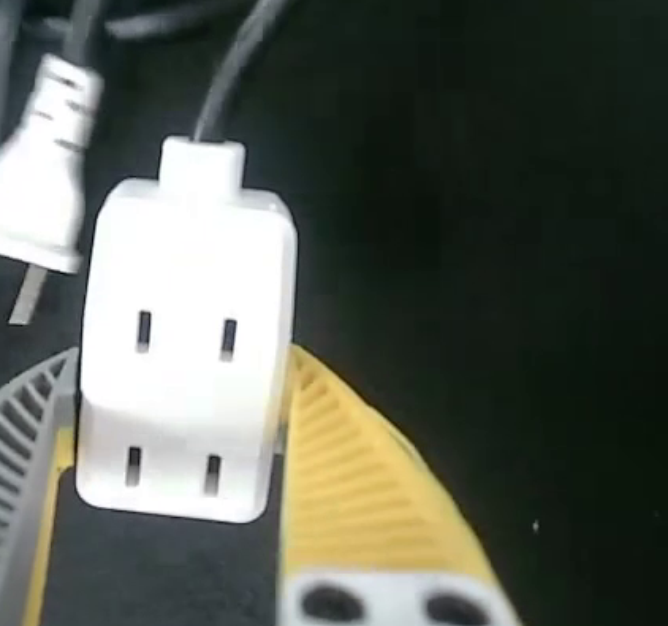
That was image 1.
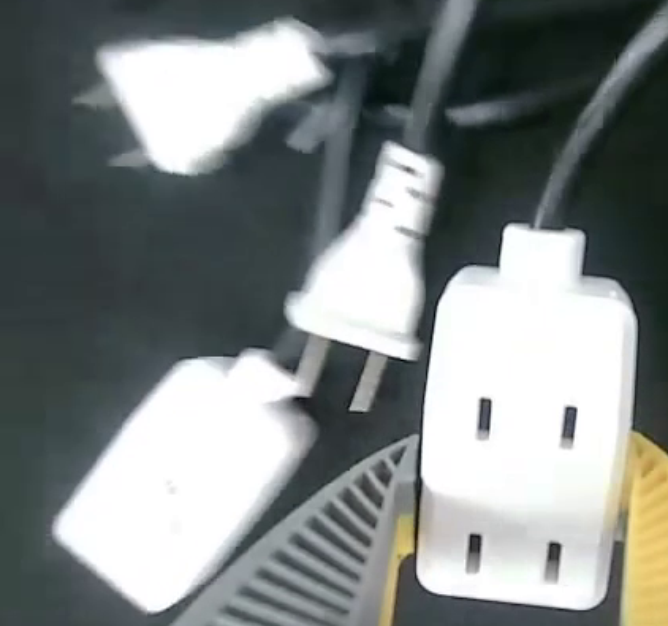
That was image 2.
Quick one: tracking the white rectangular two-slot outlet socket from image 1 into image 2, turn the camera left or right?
Right.
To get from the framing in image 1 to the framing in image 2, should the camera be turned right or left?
Left.
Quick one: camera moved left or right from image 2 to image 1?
Right.
